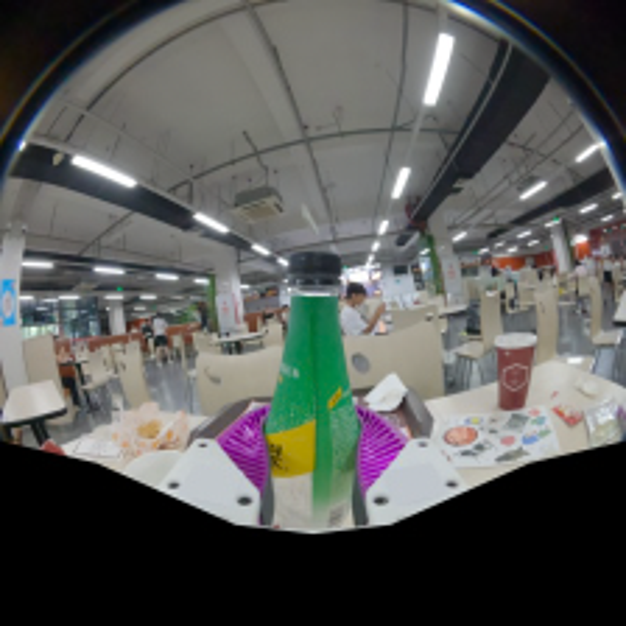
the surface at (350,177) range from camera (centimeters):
435
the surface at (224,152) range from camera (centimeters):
321
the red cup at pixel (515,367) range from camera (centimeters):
29
